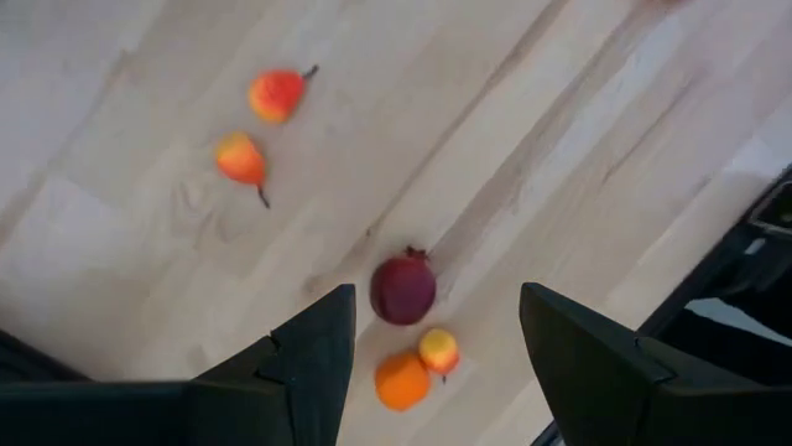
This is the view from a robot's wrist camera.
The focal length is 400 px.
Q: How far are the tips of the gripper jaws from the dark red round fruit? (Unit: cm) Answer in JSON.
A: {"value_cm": 17.1}
